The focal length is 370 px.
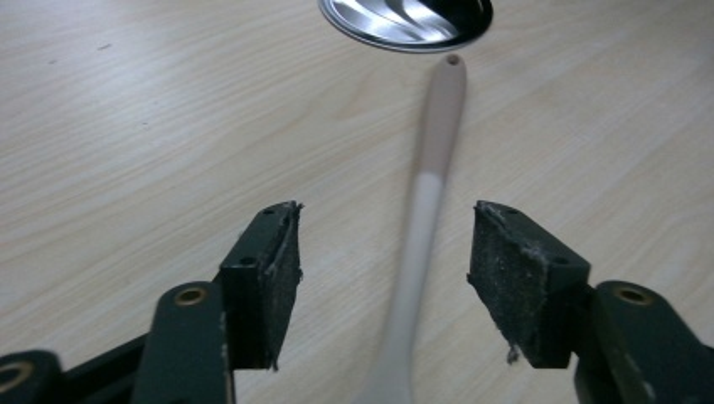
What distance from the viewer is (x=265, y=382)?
0.150m

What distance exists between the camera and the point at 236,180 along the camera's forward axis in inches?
7.98

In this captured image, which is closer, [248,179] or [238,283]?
[238,283]

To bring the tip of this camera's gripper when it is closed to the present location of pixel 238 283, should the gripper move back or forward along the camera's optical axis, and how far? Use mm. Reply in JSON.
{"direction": "back", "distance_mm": 44}

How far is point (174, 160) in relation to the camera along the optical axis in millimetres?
207

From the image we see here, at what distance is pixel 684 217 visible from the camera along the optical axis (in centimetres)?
21.0

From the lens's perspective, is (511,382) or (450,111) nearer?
(511,382)

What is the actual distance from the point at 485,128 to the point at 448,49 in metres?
0.083

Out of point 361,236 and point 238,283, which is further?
point 361,236

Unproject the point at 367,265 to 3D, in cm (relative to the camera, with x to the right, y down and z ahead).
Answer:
(0.5, 3.1, 18.1)

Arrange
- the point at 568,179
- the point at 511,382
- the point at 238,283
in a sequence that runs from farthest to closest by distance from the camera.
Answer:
the point at 568,179 → the point at 511,382 → the point at 238,283

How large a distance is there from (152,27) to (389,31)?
17.9 cm

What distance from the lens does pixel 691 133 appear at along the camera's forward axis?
0.815 feet

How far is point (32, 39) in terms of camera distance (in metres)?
0.256

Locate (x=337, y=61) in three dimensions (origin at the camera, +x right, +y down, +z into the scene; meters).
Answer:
(-0.014, -0.102, 0.264)

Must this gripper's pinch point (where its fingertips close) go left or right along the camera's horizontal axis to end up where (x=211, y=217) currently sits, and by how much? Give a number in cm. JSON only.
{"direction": "left", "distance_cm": 8.5}

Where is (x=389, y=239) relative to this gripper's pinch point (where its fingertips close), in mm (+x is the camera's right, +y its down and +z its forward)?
(7, 12, 76)

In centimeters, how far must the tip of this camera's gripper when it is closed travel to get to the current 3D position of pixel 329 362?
7.7

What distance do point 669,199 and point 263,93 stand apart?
26.0cm

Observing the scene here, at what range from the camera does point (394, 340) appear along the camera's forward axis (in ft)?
0.525

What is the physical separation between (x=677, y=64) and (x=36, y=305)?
0.448 m

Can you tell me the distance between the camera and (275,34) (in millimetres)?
277

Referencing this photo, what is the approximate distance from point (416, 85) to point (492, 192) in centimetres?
9.6

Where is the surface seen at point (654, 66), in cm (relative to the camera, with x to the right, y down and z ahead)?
(23.6, -10.8, 28.8)

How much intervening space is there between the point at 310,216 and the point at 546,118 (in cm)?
17.4

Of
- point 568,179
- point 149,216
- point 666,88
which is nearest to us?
point 149,216

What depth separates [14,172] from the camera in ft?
0.645
